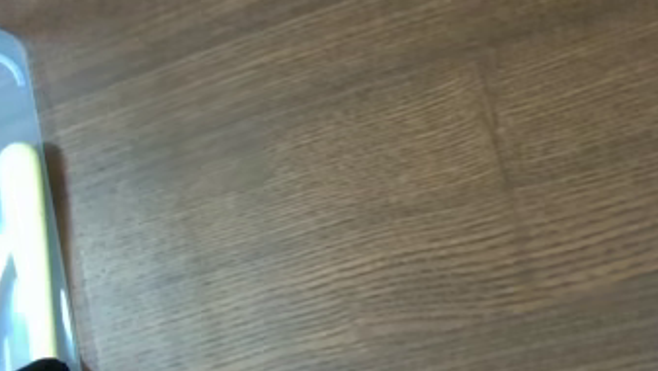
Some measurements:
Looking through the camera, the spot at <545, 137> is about 24.7 centimetres away.
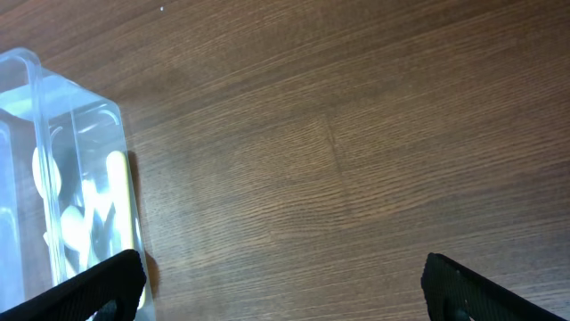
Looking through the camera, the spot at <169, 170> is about 29.3 centimetres away.
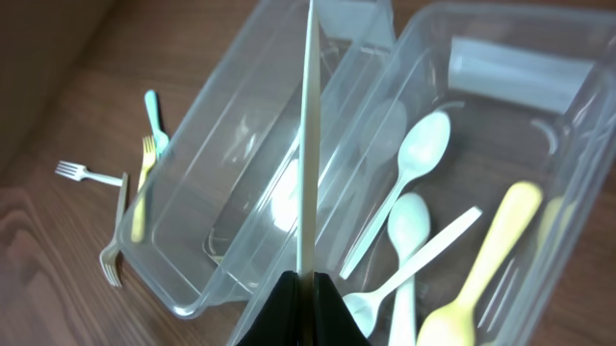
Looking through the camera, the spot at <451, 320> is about 22.8 centimetres away.
